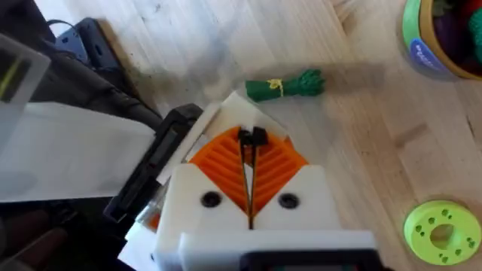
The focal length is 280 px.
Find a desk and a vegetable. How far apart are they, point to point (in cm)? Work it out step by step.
Desk: at (226, 38), depth ≈ 37.2 cm
Vegetable: at (287, 85), depth ≈ 35.2 cm
Offset in the image plane ≈ 10.4 cm
Depth offset = 37.2 - 35.2 = 2.0 cm
Distance = sqrt(offset in the image plane^2 + depth offset^2) = sqrt(10.4^2 + 2.0^2) = 10.6 cm
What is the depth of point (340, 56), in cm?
35.9
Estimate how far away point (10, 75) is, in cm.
10.2
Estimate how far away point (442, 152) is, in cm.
36.4
